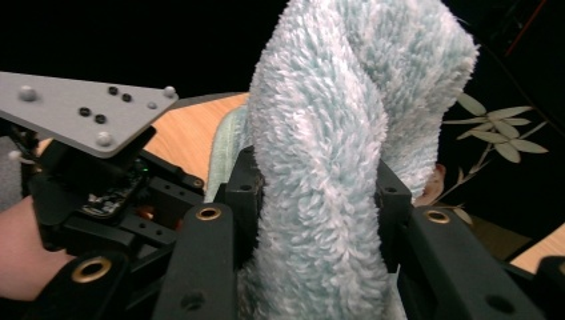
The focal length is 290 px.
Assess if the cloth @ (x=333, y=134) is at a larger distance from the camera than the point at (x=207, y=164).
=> no
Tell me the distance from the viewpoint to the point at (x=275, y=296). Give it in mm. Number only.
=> 75
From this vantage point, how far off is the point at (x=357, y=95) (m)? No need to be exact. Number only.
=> 0.08
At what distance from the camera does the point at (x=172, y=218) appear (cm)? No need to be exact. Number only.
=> 20
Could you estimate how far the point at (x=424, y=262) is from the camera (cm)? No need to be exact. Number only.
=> 6
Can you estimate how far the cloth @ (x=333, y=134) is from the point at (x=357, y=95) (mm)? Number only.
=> 13
